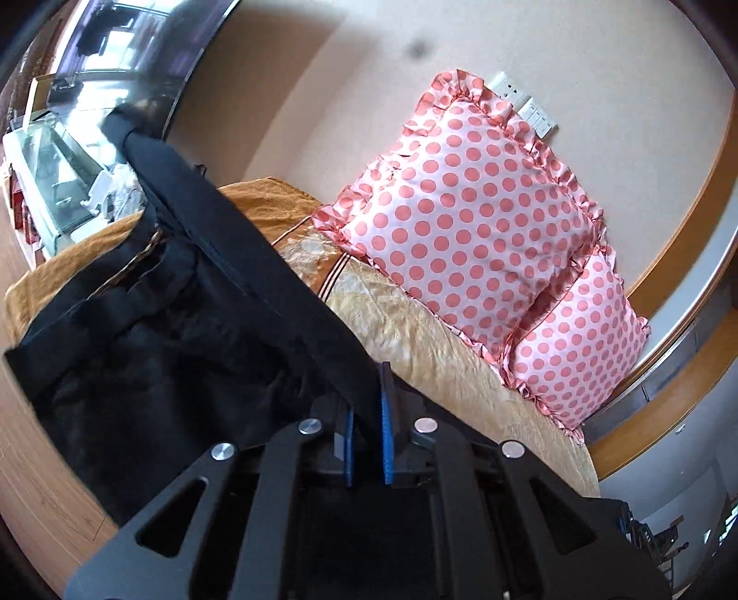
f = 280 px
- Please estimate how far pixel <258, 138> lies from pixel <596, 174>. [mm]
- 849 millimetres.
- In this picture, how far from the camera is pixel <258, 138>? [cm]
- 58.9 centimetres.
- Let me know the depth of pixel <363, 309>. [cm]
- 42.7 centimetres.
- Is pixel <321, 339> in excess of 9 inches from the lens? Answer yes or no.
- No.
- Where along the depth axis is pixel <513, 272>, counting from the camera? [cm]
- 52.3 centimetres.
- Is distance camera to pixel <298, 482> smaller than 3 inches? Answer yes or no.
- Yes.
